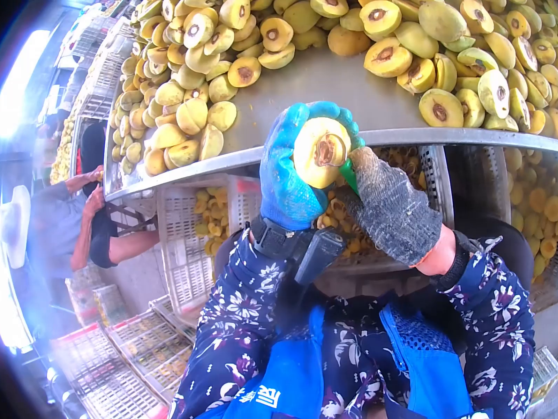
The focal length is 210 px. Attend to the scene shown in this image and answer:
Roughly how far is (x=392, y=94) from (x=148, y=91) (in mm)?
586

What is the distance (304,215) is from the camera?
214 mm

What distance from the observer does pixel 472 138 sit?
0.17 metres

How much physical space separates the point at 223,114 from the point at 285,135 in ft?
0.79

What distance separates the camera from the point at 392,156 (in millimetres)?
522

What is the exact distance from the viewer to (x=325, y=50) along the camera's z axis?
0.30m

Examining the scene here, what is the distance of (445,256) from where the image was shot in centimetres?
15.4

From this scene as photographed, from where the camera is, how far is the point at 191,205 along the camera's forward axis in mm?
842

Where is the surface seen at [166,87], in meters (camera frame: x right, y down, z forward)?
(-0.248, -0.256, 0.357)

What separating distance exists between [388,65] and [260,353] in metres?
0.42

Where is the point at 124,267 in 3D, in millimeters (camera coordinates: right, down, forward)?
(-1563, 550, 1669)

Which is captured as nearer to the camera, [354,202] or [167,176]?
[354,202]

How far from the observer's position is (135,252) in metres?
0.69

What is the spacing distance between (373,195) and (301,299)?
15.9 centimetres

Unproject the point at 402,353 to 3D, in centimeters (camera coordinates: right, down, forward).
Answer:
(9.8, 12.0, 12.5)

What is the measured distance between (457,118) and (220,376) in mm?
408

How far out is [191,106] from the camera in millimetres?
346

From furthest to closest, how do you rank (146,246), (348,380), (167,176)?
(146,246), (167,176), (348,380)

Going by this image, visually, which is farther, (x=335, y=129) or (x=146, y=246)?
(x=146, y=246)

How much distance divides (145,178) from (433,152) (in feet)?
2.45

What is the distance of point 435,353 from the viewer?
122mm

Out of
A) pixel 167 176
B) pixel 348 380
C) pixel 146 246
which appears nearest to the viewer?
pixel 348 380
